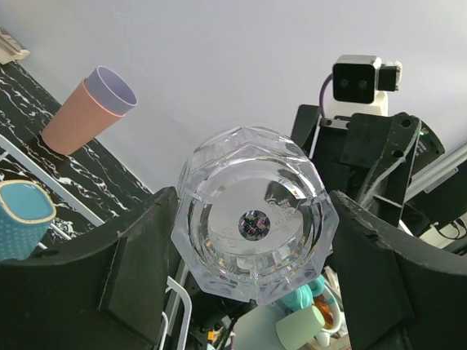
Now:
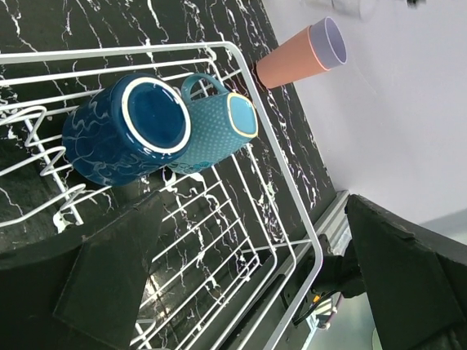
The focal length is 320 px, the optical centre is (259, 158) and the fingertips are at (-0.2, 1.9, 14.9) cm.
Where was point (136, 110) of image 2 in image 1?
out of view
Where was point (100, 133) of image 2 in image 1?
out of view
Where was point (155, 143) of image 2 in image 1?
out of view
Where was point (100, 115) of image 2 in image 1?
out of view
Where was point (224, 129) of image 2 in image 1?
[6, 226]
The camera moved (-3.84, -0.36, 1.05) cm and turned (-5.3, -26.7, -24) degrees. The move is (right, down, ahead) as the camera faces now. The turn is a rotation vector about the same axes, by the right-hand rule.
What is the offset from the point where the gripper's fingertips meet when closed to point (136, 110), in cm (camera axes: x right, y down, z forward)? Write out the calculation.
Same point in image 1: out of view, so can't triangulate
Estimated depth: about 26.2 cm
Right of the camera = (x - centre x) * depth / focal length = (136 - 259) * 26.2 / 320 = -10.1 cm
Down from the camera = (y - centre y) * depth / focal length = (110 - 158) * 26.2 / 320 = -3.9 cm
Offset = (right, down, depth) - fingertips = (-10.1, -3.9, 26.2) - (-0.2, 1.9, 14.9) = (-9.9, -5.8, 11.3) cm
Between the fingers? no
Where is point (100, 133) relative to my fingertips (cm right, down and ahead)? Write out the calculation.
Same point in image 1: out of view, so can't triangulate
Estimated depth: about 25.7 cm
Right of the camera = (x - centre x) * depth / focal length = (100 - 259) * 25.7 / 320 = -12.8 cm
Down from the camera = (y - centre y) * depth / focal length = (133 - 158) * 25.7 / 320 = -2.0 cm
Offset = (right, down, depth) - fingertips = (-12.8, -2.0, 25.7) - (-0.2, 1.9, 14.9) = (-12.6, -3.9, 10.8) cm
Between the fingers? no
